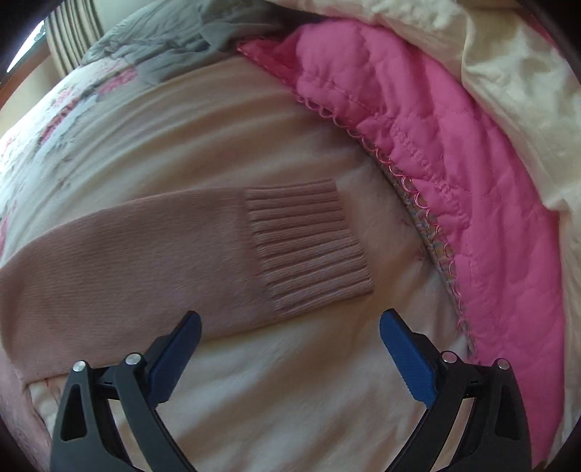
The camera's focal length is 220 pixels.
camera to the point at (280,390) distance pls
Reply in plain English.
Estimated at 137 millimetres.
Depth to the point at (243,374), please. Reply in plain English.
I'd say 136 millimetres.
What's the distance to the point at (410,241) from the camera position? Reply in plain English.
Looks like 192 millimetres.
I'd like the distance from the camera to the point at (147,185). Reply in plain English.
About 140 millimetres.
